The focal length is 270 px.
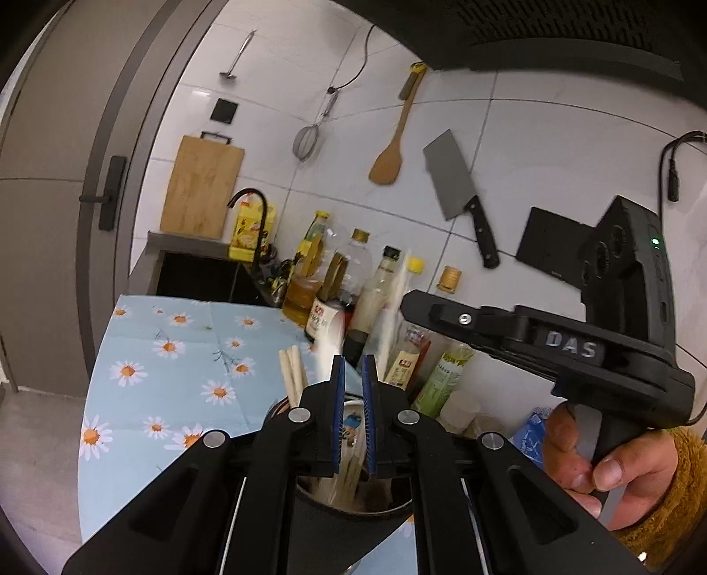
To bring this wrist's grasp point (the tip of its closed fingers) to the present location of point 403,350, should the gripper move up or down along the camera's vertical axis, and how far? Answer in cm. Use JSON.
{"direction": "down", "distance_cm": 4.6}

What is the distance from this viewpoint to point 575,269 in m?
0.286

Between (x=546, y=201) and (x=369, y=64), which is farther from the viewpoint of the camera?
(x=369, y=64)

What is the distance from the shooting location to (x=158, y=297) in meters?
0.500

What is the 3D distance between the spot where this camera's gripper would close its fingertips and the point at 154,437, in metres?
0.276

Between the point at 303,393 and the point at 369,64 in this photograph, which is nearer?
the point at 303,393

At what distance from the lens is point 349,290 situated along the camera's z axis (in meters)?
0.561

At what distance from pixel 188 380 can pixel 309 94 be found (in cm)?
110.7

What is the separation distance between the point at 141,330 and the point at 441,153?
658 millimetres

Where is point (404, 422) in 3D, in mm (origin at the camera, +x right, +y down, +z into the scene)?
(15, 39, 77)

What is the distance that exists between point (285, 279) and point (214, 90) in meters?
0.781

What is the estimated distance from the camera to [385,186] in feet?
1.997

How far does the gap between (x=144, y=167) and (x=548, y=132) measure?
3.818 feet

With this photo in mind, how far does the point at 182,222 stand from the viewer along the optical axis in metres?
0.843

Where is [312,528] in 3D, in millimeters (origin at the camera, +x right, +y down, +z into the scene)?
(-22, 118, 100)

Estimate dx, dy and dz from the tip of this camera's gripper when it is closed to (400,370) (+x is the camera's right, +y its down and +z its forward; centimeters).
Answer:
(6.8, 7.7, 26.4)

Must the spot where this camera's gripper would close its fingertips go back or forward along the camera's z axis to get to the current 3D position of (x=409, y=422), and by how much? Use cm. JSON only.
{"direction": "back", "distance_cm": 5.4}

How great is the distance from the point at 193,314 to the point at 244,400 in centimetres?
26.8

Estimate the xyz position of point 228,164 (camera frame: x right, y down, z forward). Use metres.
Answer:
(-0.471, -0.488, 0.855)

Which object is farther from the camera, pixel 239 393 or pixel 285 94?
pixel 285 94

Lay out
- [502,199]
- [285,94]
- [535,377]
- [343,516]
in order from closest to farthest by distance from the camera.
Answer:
1. [343,516]
2. [535,377]
3. [502,199]
4. [285,94]

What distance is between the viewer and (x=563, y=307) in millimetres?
302

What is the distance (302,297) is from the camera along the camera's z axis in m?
0.641

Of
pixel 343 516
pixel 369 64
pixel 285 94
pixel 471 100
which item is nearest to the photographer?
pixel 343 516

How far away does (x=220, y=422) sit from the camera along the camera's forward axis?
0.951 feet

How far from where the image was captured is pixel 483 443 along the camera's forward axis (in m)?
0.065

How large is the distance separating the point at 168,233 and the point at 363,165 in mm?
741
